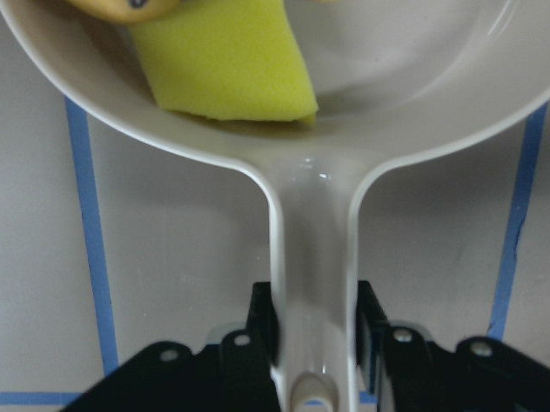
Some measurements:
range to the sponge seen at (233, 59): 0.18 m.
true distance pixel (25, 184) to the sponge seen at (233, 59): 0.13 m.
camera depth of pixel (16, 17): 0.13 m.
